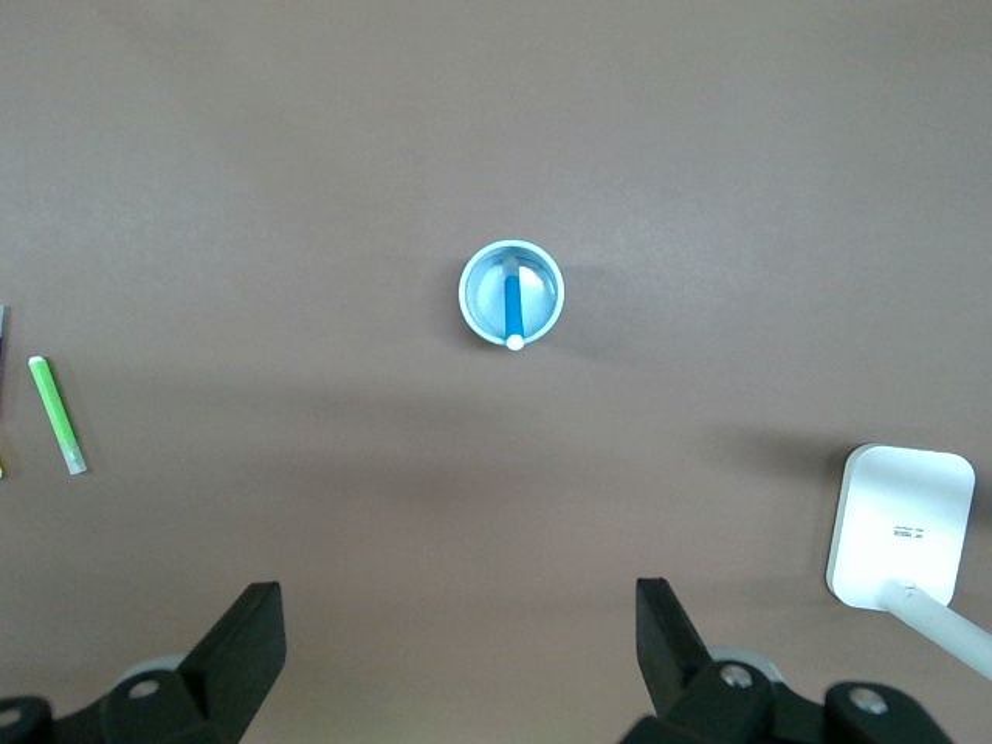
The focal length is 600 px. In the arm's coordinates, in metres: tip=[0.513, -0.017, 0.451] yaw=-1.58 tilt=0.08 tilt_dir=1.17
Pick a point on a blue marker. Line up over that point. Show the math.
Blue marker: at (512, 285)
Spot straight below the gripper: (519, 395)
Gap right in the picture ≈ -0.004 m
Gap up in the picture ≈ 0.107 m
Picture right, in the arm's axes = (cos(yaw), sin(yaw)) = (cos(-1.58), sin(-1.58)) = (-0.009, -1.000)
Picture up, in the arm's axes = (-sin(yaw), cos(yaw)) = (1.000, -0.009)
Move = gap right · picture right + gap up · picture up = -0.004 · (-0.009, -1.000) + 0.107 · (1.000, -0.009) = (0.107, 0.003) m
Goal = tip + move = (0.513, -0.017) + (0.107, 0.003) = (0.620, -0.014) m
Length of the move = √(0.107² + 0.003²) = 0.107 m
Lined up before moving (within 0.02 m)? 0.107 ≥ 0.02, so no
